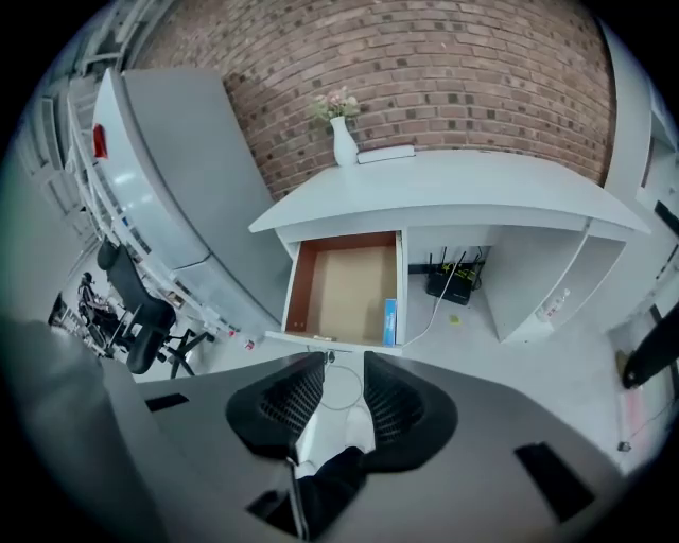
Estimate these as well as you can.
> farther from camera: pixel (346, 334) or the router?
The router, I'd say.
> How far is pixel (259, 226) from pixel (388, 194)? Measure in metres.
Roughly 0.306 m.
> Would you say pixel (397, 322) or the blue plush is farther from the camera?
This photo doesn't show any blue plush.
